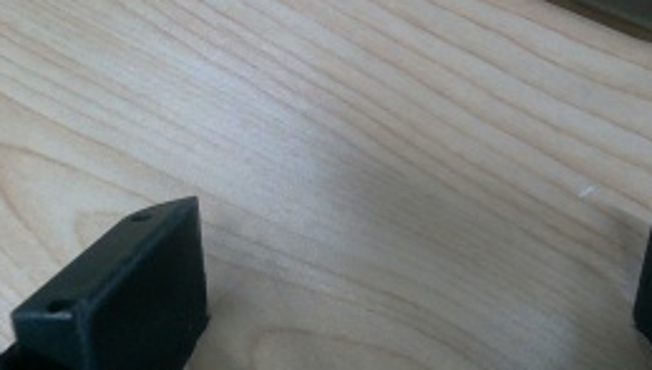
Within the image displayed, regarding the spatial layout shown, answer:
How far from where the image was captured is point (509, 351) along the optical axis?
9.4cm

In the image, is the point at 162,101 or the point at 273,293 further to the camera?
the point at 162,101

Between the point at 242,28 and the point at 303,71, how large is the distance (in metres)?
0.02

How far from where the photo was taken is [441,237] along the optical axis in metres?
0.11

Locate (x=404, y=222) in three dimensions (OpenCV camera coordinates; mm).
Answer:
(16, 8, 109)

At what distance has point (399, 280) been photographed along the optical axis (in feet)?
0.34

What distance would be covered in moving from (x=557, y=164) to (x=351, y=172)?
0.04 meters

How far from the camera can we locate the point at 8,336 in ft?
0.34

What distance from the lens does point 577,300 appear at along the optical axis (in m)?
0.10

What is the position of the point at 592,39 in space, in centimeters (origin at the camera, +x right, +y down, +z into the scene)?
(6.5, -3.6, 12.9)

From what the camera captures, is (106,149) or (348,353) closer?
(348,353)

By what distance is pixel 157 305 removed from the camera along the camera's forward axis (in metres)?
0.07

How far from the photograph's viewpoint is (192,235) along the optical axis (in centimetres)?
8.6

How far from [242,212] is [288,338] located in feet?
0.09

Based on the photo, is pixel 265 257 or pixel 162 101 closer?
pixel 265 257

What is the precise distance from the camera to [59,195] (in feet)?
0.39

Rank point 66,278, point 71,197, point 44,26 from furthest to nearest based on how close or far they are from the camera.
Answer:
point 44,26 > point 71,197 > point 66,278

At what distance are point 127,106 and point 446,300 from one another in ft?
0.27

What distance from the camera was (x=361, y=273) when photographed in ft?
0.34

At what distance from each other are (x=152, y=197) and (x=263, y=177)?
0.075ft

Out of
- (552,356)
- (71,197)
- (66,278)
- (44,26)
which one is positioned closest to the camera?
(66,278)

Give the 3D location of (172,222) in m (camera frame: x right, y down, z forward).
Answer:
(-0.022, 0.005, 0.080)
